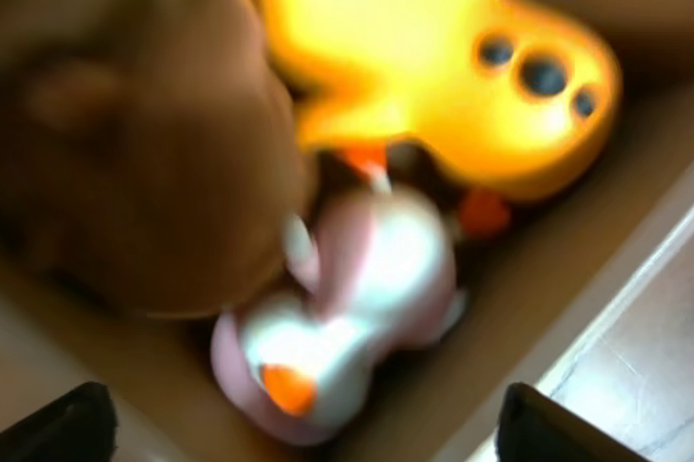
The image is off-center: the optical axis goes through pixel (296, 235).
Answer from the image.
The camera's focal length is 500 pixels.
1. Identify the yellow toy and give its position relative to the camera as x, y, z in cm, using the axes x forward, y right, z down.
(14.6, 4.2, -5.1)
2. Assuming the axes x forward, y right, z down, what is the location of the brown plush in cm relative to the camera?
(13.9, -4.5, -2.0)
